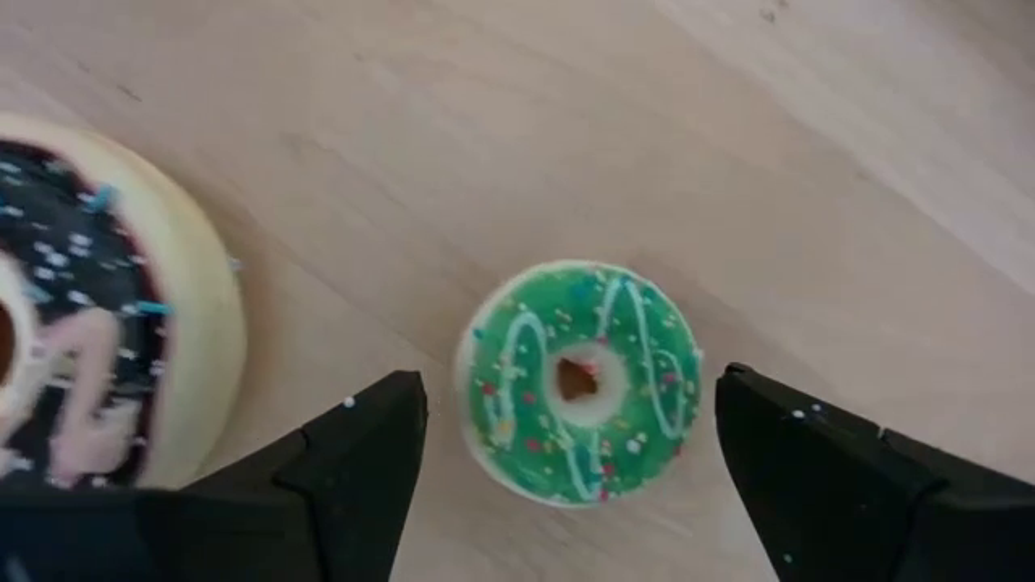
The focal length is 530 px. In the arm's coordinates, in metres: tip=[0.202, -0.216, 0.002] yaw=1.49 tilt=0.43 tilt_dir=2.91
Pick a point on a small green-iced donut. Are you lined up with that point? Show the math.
Small green-iced donut: at (578, 380)
Spot straight below the gripper: (573, 386)
Gap right in the image ≈ 0.000 m
Gap up in the image ≈ 0.002 m
Image right, in the arm's axes = (cos(yaw), sin(yaw)) = (cos(1.49), sin(1.49)) = (0.081, 0.997)
Image up, in the arm's axes = (-sin(yaw), cos(yaw)) = (-0.997, 0.081)
Move = gap right · image right + gap up · image up = 0.000 · (0.081, 0.997) + 0.002 · (-0.997, 0.081) = (-0.002, 0.000) m
Target = tip + move = (0.202, -0.216) + (-0.002, 0.000) = (0.200, -0.216) m
Length of the move = √((-0.002)² + 0.000²) = 0.002 m
Lined up (within 0.02 m)? 0.002 < 0.02, so yes
